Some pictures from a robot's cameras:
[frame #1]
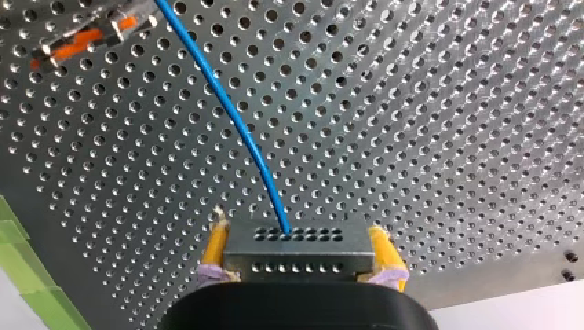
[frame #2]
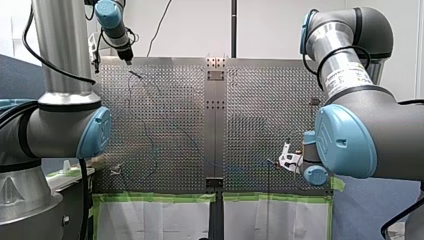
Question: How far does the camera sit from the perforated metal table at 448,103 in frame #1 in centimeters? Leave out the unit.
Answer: 34.0

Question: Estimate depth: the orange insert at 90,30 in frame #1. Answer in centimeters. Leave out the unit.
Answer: 14.0

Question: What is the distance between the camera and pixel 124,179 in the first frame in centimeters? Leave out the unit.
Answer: 36.2

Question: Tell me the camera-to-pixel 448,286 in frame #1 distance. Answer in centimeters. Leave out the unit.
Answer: 46.1

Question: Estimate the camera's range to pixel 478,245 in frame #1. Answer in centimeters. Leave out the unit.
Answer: 43.3

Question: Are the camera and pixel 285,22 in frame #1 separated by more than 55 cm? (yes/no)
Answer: no

